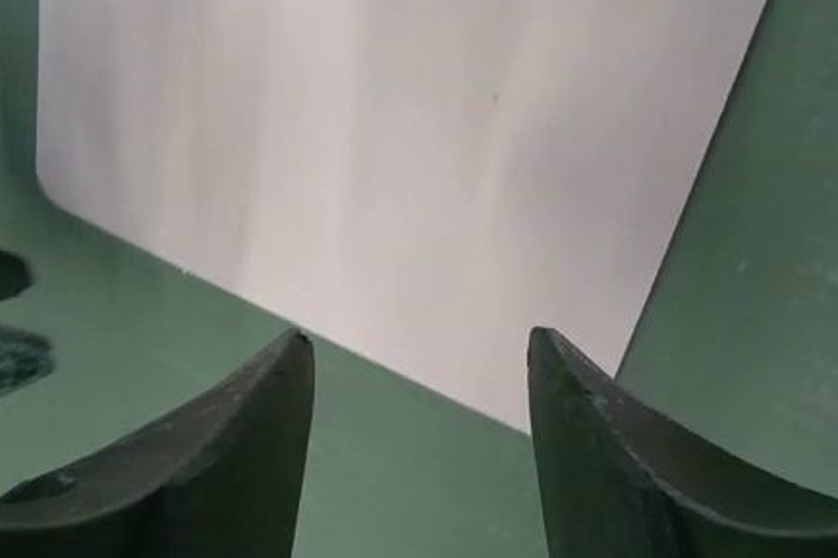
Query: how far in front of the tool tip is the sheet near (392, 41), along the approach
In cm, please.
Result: 9.2 cm
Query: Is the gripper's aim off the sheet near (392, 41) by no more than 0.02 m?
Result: yep
